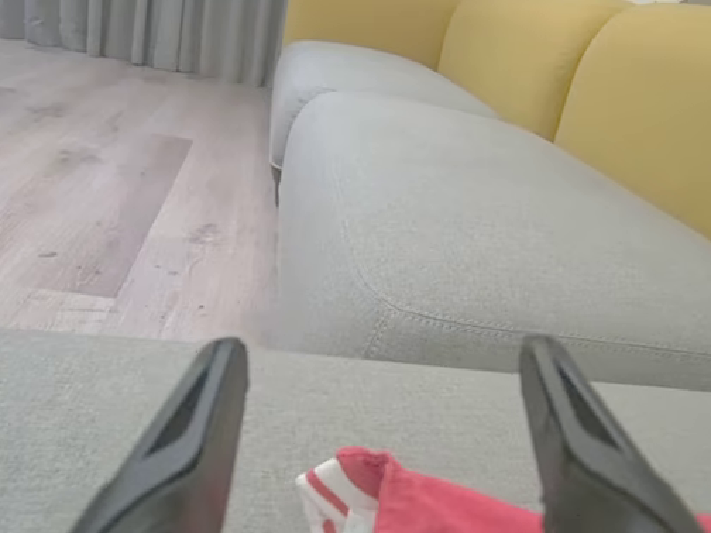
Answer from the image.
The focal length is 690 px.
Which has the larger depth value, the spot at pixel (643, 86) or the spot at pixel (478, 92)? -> spot at pixel (478, 92)
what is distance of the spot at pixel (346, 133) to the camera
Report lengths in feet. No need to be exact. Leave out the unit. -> 4
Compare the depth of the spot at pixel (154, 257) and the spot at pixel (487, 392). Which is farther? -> spot at pixel (154, 257)
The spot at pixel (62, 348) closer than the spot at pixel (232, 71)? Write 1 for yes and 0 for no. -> 1
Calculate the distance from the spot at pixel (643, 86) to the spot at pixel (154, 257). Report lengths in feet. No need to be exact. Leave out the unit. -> 3
